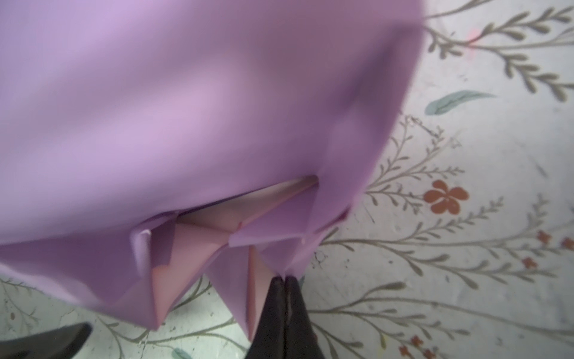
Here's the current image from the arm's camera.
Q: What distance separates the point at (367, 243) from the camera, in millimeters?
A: Close to 92 mm.
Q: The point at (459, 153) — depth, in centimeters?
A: 8.5 cm from the camera.
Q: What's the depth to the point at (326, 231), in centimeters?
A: Depth: 9.7 cm.
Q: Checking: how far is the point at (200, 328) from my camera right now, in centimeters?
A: It's about 11.5 cm away.
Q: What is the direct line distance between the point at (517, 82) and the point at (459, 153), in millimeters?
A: Roughly 34 mm.
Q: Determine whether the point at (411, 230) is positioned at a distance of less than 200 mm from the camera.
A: Yes
